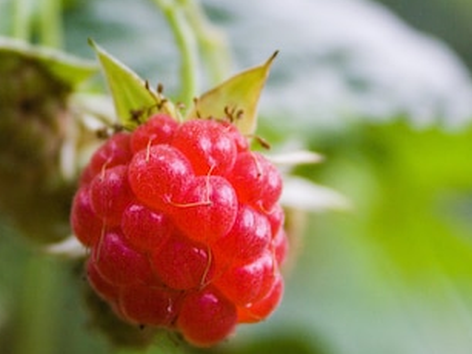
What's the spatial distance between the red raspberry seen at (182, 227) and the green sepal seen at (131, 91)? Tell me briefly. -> It comes to 1.5 cm.
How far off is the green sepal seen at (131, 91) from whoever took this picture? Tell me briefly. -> It's roughly 15.0 cm from the lens.
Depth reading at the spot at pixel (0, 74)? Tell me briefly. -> That's 16.4 cm.
